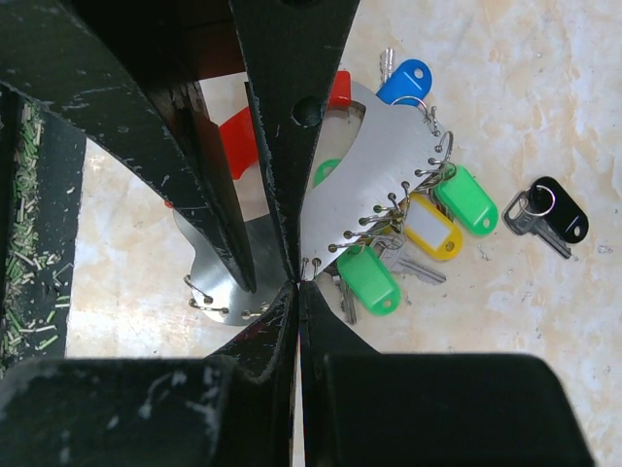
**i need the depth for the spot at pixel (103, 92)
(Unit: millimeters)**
About 67 mm

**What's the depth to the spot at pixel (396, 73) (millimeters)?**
About 207 mm

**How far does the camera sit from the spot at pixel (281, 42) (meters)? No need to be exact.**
About 0.06 m

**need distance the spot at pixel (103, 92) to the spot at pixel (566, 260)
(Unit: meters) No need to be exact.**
About 0.26 m

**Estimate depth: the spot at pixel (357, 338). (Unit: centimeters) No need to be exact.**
About 9 cm

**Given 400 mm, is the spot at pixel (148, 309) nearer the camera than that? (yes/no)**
Yes

